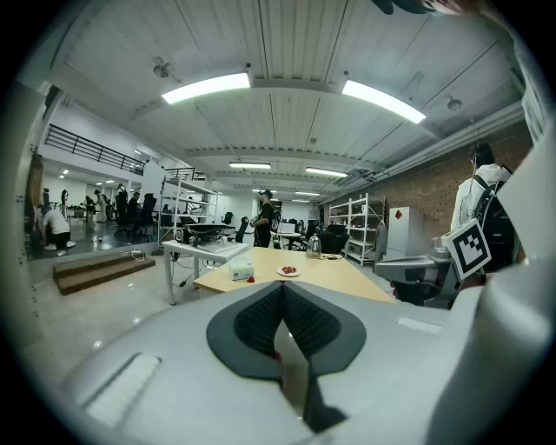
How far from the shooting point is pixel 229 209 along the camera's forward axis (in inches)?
221.59

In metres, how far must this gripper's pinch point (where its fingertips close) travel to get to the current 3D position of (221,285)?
0.610

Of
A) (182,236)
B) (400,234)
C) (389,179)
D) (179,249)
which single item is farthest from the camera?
(389,179)

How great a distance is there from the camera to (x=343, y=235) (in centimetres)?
183.3

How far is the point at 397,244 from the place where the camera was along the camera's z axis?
2043mm

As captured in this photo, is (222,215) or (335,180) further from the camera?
(222,215)

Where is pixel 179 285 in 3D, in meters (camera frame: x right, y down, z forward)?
(-1.477, 0.981, 1.531)

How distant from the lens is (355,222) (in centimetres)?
413.6

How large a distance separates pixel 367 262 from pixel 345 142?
3.197 meters

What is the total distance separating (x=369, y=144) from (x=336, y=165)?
1308 mm

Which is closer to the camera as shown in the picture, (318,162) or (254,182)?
(318,162)

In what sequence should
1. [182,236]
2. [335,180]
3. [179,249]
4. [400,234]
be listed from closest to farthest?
[179,249] < [182,236] < [400,234] < [335,180]

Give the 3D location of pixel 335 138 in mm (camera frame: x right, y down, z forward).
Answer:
(1187, -1710, 2409)

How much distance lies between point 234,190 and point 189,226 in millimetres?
4821

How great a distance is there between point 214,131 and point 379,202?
15.294ft

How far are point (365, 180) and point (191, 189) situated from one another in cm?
536.4

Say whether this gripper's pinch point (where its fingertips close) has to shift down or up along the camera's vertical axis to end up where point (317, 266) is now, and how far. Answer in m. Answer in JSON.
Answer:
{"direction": "down", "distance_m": 0.328}

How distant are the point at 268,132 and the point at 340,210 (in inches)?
152.13

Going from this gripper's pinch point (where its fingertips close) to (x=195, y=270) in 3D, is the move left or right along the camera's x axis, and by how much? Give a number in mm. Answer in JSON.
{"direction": "left", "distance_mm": 1197}

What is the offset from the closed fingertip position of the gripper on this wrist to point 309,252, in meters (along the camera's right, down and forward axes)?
(0.284, 0.274, 1.131)

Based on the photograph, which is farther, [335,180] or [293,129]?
[335,180]

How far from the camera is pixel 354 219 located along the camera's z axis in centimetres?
417.2

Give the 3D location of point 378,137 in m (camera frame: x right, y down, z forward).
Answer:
(2.003, -1.657, 2.041)

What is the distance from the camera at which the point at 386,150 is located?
7.805ft

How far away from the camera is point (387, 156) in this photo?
258.8cm

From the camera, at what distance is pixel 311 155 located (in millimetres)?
3084

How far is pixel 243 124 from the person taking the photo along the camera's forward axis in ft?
7.212
